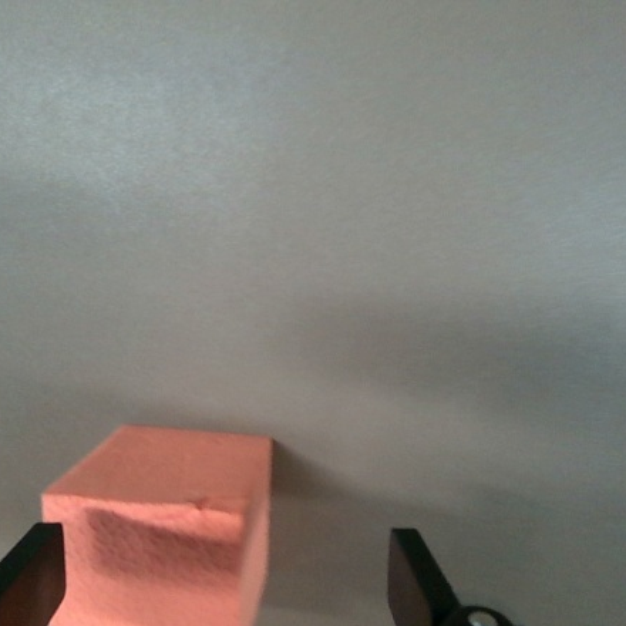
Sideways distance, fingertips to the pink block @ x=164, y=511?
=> left: 0.7 in
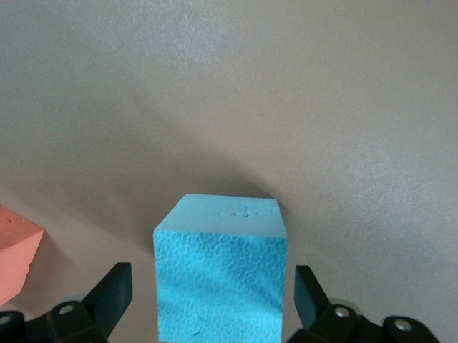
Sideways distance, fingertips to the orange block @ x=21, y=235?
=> left: 5.0 in
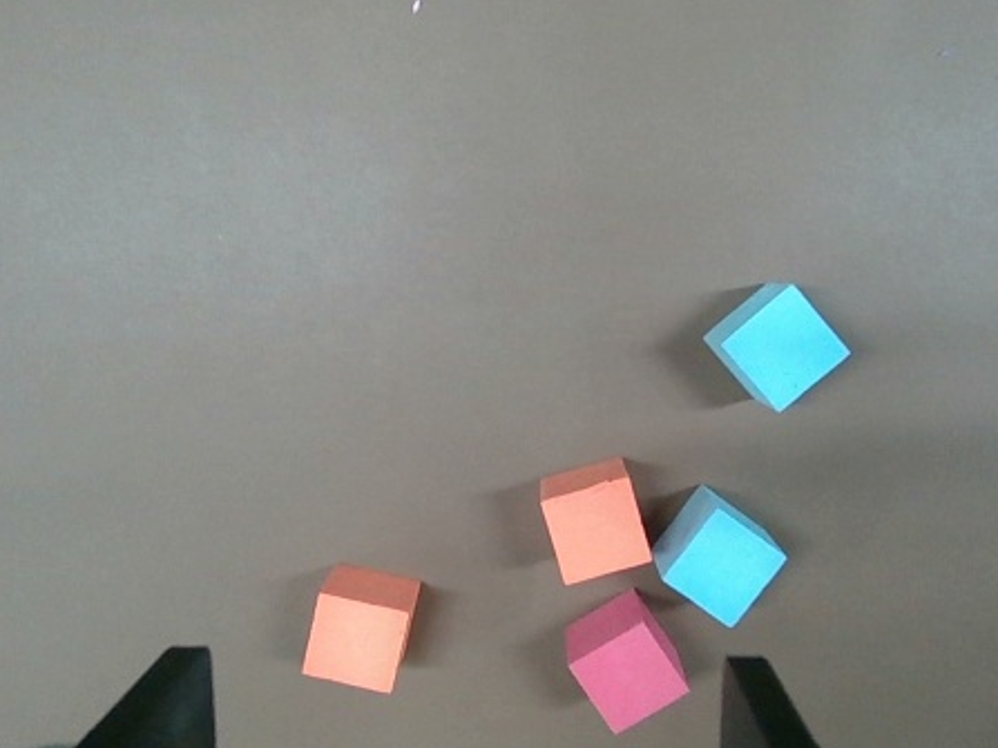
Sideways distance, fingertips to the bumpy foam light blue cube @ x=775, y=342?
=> right: 6.7 in
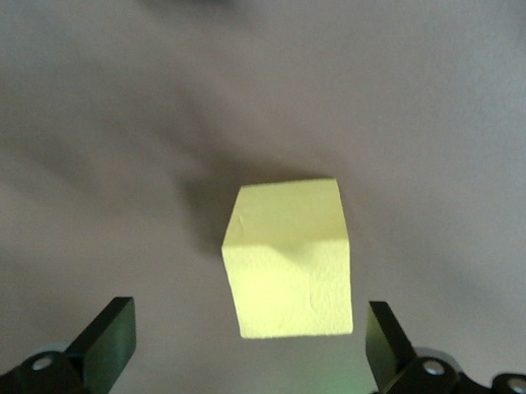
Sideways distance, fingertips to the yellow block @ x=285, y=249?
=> right: 0.6 in
